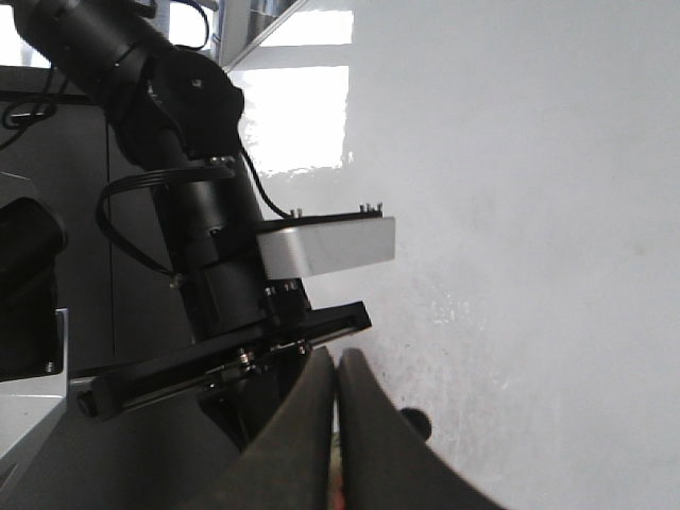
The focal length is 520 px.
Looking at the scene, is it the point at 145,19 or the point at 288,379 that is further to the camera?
the point at 145,19

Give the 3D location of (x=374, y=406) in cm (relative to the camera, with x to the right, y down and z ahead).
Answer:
(0.5, 2.7, 8.6)

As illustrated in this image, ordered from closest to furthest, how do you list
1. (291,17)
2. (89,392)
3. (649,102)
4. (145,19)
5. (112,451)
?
1. (89,392)
2. (145,19)
3. (649,102)
4. (291,17)
5. (112,451)

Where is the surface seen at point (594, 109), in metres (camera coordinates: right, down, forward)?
(0.180, -0.096, 0.378)

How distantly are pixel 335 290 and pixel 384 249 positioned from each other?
0.218 meters

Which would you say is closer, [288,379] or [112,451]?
[288,379]

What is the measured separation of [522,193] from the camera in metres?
0.386

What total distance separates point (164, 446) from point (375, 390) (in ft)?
4.215

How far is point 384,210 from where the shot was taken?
1.532 ft

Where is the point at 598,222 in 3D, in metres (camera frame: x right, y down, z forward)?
(0.165, -0.014, 0.341)

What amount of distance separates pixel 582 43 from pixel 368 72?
23.4 centimetres

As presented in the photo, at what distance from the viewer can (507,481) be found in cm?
30.0

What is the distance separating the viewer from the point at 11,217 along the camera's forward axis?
405mm

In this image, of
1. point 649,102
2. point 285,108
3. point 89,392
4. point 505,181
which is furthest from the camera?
point 285,108

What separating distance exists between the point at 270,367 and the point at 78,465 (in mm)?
1181

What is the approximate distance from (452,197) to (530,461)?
0.680 ft

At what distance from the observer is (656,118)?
1.136 ft

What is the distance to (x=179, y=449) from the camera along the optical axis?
1206mm

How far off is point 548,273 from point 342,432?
291mm

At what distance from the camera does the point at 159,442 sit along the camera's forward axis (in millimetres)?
1229

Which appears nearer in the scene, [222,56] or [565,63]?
[565,63]

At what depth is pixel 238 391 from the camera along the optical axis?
250mm

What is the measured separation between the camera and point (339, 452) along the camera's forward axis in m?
0.094
